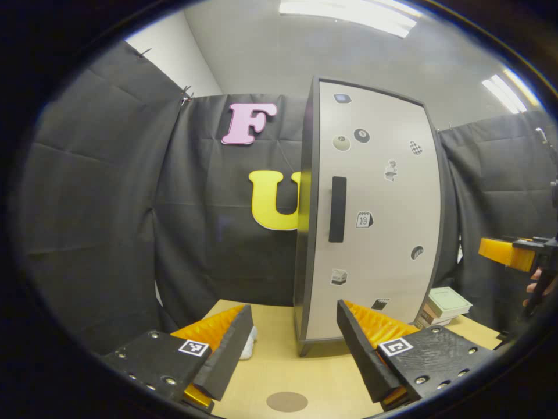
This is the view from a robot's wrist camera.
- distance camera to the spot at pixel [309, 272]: 0.408 m
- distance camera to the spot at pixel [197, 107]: 0.973 m
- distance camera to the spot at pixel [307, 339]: 0.414 m
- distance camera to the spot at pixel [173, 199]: 0.883 m
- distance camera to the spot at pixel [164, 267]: 0.836 m
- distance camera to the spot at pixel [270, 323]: 0.666 m
